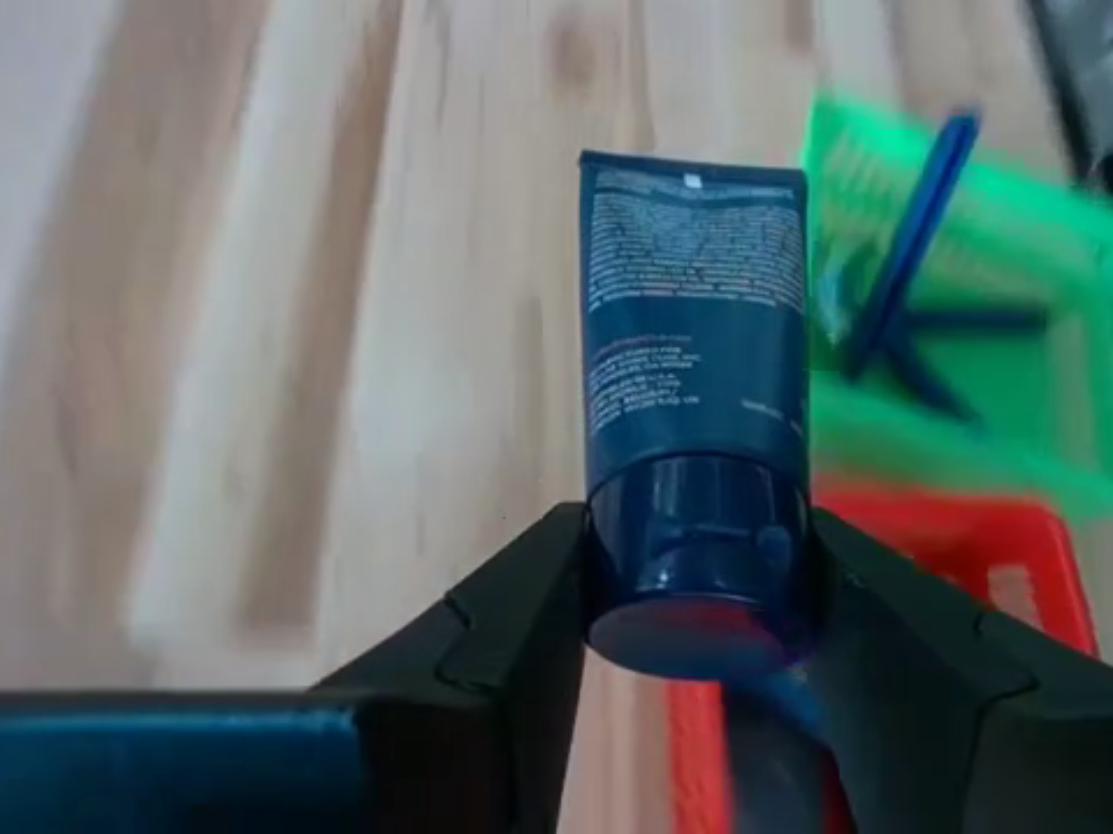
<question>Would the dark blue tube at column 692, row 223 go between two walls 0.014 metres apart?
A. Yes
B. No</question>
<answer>B</answer>
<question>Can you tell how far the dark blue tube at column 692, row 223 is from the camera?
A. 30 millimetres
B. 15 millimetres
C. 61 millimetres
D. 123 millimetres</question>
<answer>D</answer>
